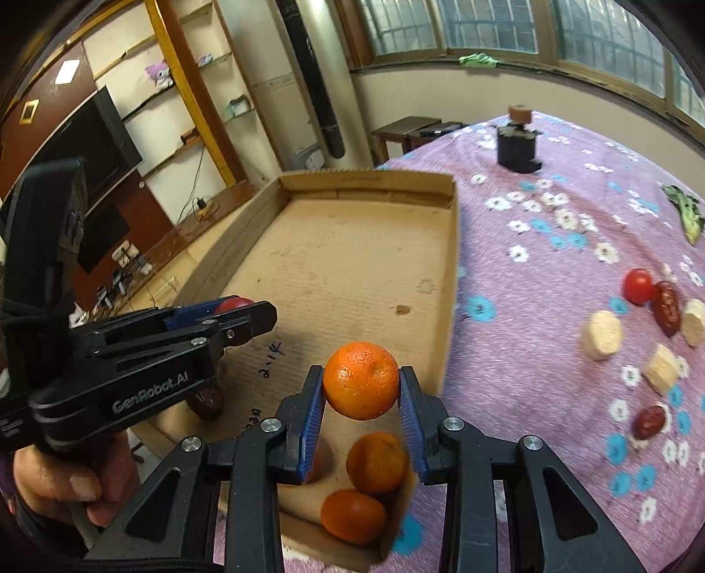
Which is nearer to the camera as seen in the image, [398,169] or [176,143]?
[398,169]

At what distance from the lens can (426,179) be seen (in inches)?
9.62

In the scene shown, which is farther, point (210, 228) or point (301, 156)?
point (301, 156)

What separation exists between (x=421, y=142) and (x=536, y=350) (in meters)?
1.331

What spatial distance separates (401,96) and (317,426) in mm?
1907

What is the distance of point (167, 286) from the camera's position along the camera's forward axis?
138.9 centimetres

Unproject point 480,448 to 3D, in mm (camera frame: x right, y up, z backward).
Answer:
(35, -42, -65)

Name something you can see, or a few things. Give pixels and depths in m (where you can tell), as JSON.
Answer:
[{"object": "small tomato", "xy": [637, 285]}, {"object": "purple floral tablecloth", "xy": [550, 247], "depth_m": 0.202}, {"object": "orange mandarin", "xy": [360, 380], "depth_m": 0.103}]

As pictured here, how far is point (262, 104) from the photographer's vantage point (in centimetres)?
145.3

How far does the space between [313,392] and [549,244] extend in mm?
238

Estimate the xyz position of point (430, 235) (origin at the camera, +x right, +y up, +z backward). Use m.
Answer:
(0.065, 0.063, -0.238)

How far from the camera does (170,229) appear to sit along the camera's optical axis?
160.0cm

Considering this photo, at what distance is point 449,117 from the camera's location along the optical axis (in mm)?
1250

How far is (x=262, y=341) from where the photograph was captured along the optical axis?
0.194m

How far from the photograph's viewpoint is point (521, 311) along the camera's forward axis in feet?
0.570

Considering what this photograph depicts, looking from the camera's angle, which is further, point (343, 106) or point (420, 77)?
point (343, 106)

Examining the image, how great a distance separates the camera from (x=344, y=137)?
5.377 feet

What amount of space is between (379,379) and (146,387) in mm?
88
